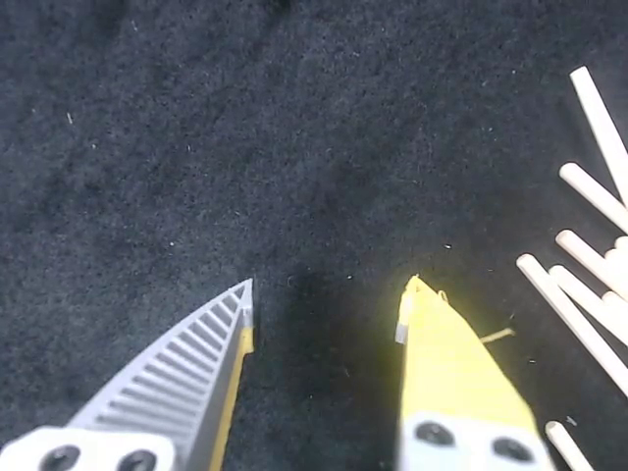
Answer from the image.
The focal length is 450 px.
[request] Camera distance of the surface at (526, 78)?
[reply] 0.149 m.
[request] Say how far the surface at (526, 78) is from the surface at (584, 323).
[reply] 0.083 m.
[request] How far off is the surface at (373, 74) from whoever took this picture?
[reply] 0.148 m.
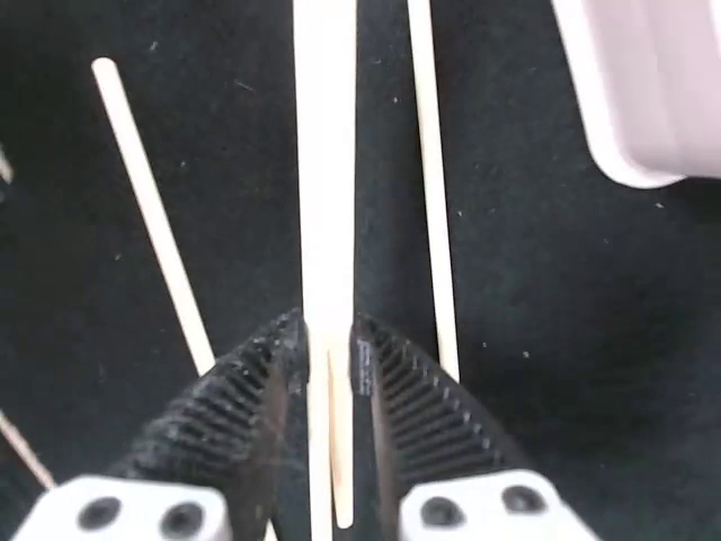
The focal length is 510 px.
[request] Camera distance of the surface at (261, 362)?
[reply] 0.107 m.
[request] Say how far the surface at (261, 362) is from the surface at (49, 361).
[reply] 0.095 m.
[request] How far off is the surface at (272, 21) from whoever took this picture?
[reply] 0.143 m.
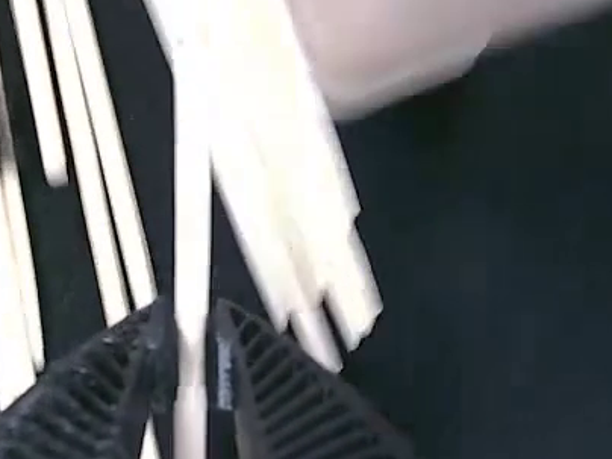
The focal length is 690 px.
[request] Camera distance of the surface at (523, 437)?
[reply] 0.233 m.
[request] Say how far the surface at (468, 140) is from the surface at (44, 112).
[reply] 0.128 m.
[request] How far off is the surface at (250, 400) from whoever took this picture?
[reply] 0.107 m.
